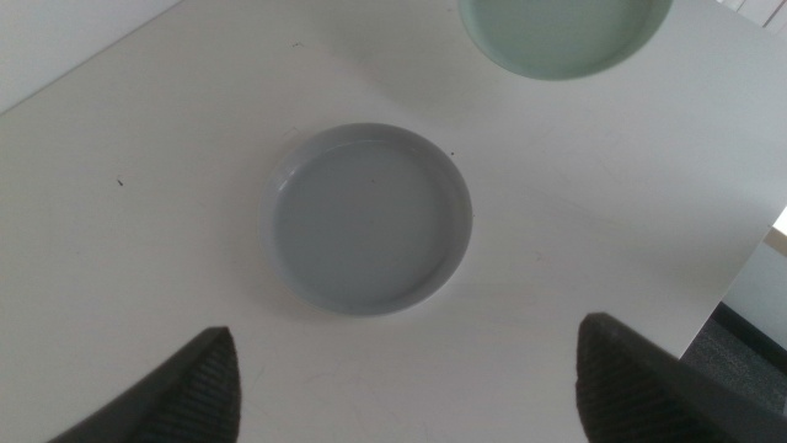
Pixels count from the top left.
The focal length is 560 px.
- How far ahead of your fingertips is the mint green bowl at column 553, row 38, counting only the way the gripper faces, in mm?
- 408 millimeters
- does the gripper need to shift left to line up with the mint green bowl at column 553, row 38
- no
